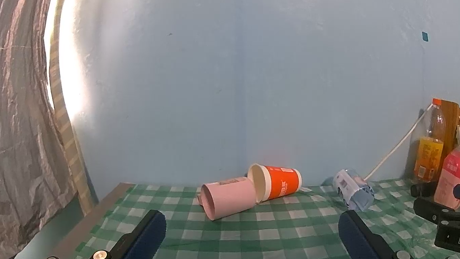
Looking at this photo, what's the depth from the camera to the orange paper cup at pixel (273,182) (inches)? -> 18 inches.
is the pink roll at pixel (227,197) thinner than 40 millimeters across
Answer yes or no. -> No.
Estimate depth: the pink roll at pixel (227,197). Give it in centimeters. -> 39 centimeters.
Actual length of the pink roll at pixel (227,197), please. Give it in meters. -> 0.12 meters.
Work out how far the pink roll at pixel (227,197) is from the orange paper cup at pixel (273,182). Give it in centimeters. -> 11 centimeters.
